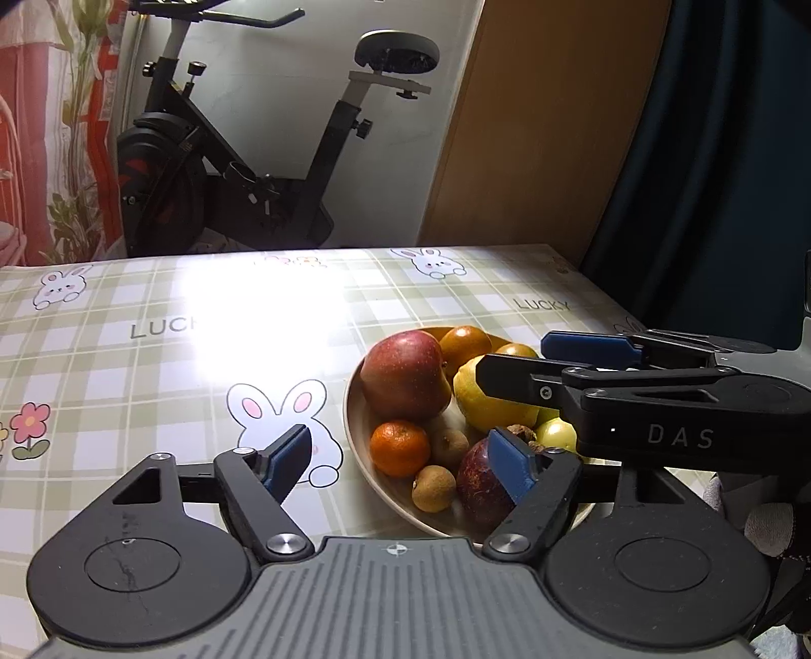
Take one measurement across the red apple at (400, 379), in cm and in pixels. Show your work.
Real size ≈ 5.5 cm
Opposite edges: (362, 388), (443, 370)
Size in pixels = √((443 - 362)² + (388 - 370)²) = 83 px
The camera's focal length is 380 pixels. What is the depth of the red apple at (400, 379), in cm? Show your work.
Depth = focal length × real size / size in pixels = 380 × 5.5 / 83 = 25.2 cm
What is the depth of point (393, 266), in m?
0.46
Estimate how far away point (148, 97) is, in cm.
74.8
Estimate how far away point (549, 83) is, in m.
0.47
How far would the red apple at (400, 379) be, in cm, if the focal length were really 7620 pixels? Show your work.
Depth = focal length × real size / size in pixels = 7620 × 5.5 / 83 = 504.9 cm
